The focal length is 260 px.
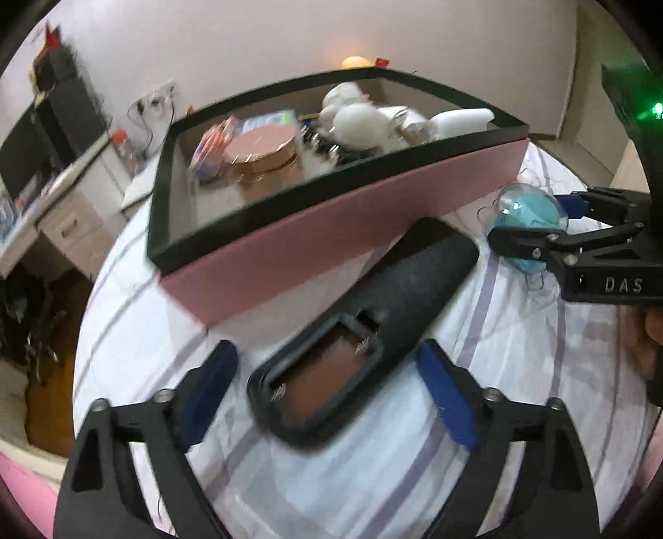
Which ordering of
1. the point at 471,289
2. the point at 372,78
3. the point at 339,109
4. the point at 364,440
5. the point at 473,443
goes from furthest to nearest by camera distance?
the point at 372,78 > the point at 339,109 > the point at 471,289 > the point at 364,440 > the point at 473,443

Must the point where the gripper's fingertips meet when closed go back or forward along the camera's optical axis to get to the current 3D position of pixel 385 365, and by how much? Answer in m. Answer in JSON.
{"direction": "back", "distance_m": 0.028}

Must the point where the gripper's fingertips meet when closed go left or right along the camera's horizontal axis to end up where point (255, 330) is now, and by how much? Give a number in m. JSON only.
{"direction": "left", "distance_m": 0.037}

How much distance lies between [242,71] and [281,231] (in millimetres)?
1267

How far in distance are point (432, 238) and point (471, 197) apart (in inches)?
2.65

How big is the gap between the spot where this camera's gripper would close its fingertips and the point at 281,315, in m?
0.03

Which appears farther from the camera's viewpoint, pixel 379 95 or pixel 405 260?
pixel 379 95

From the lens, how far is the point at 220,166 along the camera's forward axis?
0.20 meters

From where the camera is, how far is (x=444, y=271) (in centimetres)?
12.4

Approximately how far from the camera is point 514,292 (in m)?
0.12

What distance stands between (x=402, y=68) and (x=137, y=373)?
165.9cm

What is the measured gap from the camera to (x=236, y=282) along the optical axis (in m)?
0.12

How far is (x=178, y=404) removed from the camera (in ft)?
0.21

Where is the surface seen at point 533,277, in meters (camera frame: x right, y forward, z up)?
(0.137, 0.127, -0.003)

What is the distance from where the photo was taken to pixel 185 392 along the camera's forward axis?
0.233ft

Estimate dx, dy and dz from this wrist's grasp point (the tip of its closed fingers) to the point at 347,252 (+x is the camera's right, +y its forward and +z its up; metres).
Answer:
(0.013, 0.013, 0.047)

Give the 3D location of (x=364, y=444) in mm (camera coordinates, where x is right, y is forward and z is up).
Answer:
(16, 91, -73)

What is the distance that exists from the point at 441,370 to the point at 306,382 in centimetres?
5.7

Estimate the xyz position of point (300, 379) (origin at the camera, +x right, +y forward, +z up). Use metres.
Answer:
(-0.011, 0.104, -0.046)

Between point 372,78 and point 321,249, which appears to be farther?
point 372,78

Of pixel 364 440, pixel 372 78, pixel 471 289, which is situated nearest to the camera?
pixel 364 440

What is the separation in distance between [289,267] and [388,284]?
0.05 m

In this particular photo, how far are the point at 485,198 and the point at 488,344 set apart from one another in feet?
0.41

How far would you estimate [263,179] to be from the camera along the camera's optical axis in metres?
0.14

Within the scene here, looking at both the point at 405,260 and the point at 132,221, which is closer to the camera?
the point at 405,260

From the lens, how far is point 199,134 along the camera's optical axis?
9.51 inches

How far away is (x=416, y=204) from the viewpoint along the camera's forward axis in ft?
0.46
